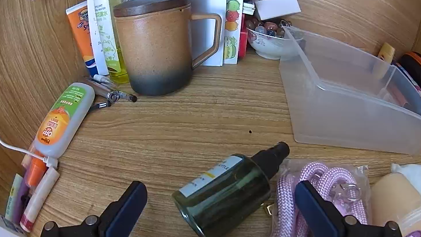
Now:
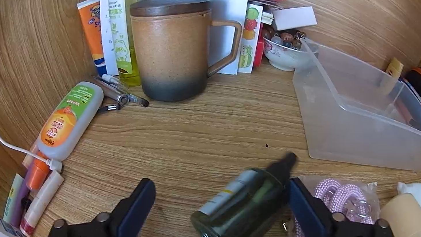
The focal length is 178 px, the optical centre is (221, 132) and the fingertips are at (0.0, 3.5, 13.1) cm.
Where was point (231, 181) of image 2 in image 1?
[213, 166]
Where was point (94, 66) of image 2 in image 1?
[85, 67]
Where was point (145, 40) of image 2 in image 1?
[128, 38]
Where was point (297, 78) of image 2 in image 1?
[284, 66]
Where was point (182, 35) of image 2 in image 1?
[163, 31]
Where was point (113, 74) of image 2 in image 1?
[104, 74]
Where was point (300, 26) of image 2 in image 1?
[284, 14]
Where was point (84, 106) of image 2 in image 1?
[76, 105]
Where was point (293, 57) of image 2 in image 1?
[278, 45]
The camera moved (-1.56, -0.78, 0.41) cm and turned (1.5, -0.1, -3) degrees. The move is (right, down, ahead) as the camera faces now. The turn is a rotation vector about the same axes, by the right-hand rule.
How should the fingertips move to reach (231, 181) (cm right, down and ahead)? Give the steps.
Match in image 1: (213, 166)
Lens distortion: small
With the camera's turn undone = (213, 166) rotated by (-1.5, 0.1, 3) degrees = (211, 170)
Parallax in x = 211 - 231 = -20 px
Pixels from centre = 211 - 221 = -10 px
Depth = (focal length * move right - pixels from centre * move ahead) / parallax = (178 * (-1.56) - (-10) * 0.41) / (-20) = (-277.68 - (-4.1)) / (-20) = -273.58 / (-20) = 13.7 cm
Right of the camera = (x - centre x) * depth / focal length = (231 - 221) * 13.7 / 178 = 0.8 cm
Down from the camera = (y - centre y) * depth / focal length = (181 - 132) * 13.7 / 178 = 3.8 cm
From the fingertips = (right, down, depth) - fingertips = (0.8, 3.8, 13.7) - (0.0, 3.5, 13.1) = (0.8, 0.3, 0.6) cm
Between the fingers? maybe
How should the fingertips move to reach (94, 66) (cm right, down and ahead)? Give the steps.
Match in image 1: (85, 67)
Lens distortion: too large to triangulate
Depth ≈ 21.7 cm
Right of the camera ≈ -20.5 cm
Down from the camera ≈ -10.6 cm
From the fingertips = (right, down, depth) - fingertips = (-20.5, -10.6, 21.7) - (0.0, 3.5, 13.1) = (-20.5, -14.1, 8.6) cm
Between the fingers? no
